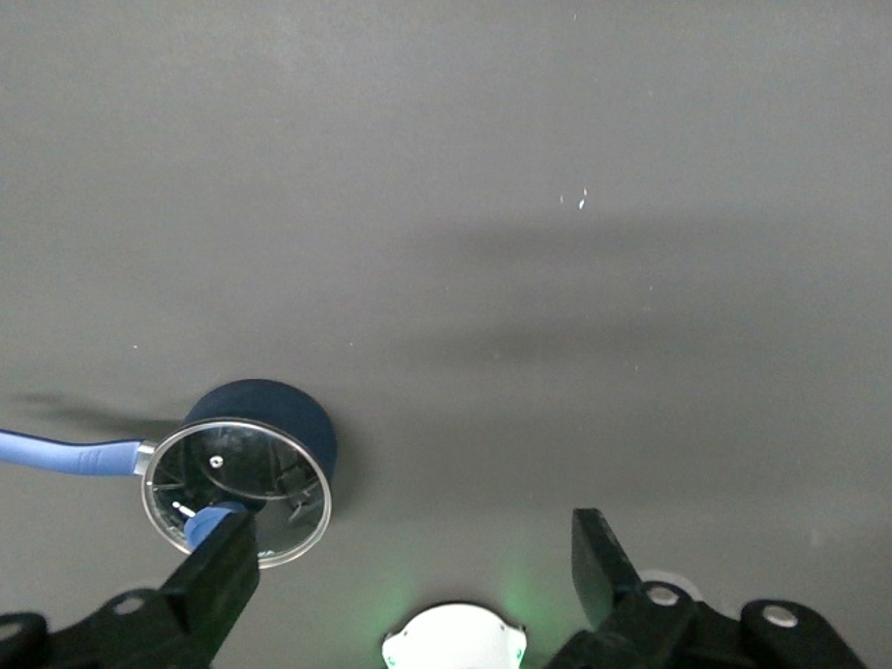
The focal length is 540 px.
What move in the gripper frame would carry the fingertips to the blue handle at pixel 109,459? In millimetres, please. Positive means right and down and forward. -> (-297, 72, 312)
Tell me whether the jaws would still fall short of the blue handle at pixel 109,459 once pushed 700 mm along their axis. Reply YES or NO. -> NO
